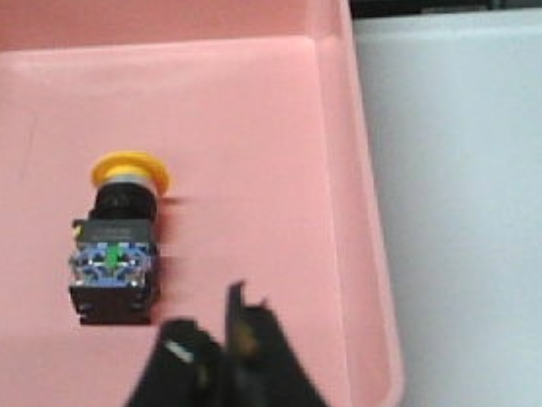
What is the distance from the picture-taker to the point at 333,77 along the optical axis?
45.9 cm

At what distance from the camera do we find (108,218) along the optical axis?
17.30 inches

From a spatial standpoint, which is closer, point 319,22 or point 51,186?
point 51,186

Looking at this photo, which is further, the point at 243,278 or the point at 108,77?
the point at 108,77

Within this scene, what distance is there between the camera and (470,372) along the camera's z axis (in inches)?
16.43

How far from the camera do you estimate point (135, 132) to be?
517 millimetres

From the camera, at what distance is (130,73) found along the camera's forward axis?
549 millimetres

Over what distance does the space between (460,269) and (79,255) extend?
0.17 meters

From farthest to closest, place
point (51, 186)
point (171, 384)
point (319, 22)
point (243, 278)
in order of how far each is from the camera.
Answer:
point (319, 22) > point (51, 186) > point (243, 278) > point (171, 384)

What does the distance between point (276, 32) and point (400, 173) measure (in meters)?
0.12

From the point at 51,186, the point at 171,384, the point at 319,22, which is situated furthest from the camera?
the point at 319,22

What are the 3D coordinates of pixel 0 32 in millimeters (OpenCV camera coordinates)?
(-160, -101, 556)

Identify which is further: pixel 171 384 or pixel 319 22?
pixel 319 22

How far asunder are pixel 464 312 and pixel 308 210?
89mm

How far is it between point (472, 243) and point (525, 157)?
0.06 m

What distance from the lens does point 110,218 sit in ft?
1.44

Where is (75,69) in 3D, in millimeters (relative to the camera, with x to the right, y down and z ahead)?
(-115, -78, 554)

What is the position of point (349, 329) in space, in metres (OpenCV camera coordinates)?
(0.032, 0.052, 0.412)

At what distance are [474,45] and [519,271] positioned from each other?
0.526 feet

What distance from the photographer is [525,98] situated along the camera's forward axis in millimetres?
527

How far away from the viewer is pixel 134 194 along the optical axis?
0.45 m

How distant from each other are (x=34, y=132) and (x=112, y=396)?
0.573 ft

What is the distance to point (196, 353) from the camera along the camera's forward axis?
0.10 meters
